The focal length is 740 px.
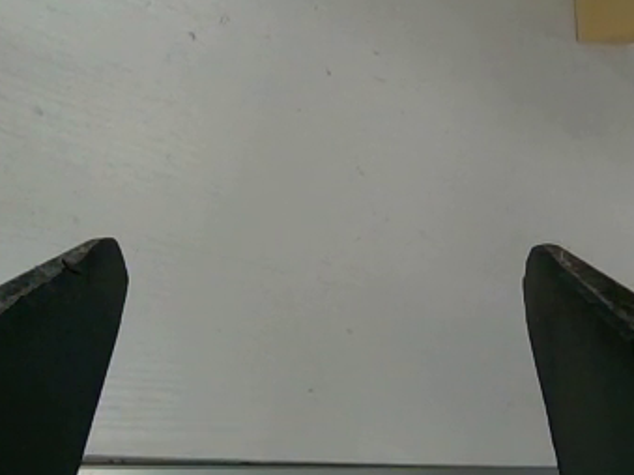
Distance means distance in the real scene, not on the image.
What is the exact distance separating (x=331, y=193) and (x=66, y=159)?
0.466 ft

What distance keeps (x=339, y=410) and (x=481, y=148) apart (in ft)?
0.615

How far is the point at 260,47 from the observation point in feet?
1.180

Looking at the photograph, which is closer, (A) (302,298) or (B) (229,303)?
(B) (229,303)

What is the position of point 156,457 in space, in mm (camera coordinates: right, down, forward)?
(-71, 97, 338)

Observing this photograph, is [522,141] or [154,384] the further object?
[522,141]

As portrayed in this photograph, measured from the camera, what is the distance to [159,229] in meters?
0.332

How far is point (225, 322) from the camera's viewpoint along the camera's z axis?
35.6cm

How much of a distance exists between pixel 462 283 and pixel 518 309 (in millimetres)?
60

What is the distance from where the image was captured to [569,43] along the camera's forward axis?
1.716 feet

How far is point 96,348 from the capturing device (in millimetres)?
140

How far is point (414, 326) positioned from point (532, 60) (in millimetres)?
206

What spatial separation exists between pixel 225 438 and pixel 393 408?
4.39 inches

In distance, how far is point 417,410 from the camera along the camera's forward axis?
0.440 metres

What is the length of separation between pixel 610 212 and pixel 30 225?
0.436 metres

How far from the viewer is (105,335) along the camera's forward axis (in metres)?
0.145

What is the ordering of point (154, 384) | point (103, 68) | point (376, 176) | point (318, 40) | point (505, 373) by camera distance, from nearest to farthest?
point (103, 68), point (154, 384), point (318, 40), point (376, 176), point (505, 373)

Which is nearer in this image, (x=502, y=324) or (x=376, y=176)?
(x=376, y=176)

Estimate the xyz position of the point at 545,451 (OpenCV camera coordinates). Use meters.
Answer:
(0.161, 0.150, 0.523)

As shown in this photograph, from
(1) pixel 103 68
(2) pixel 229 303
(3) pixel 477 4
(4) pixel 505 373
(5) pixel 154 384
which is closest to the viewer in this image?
(1) pixel 103 68

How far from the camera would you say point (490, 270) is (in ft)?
1.567

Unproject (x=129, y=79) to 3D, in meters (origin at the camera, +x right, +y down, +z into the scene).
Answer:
(-0.081, -0.069, 0.319)

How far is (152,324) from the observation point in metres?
0.332
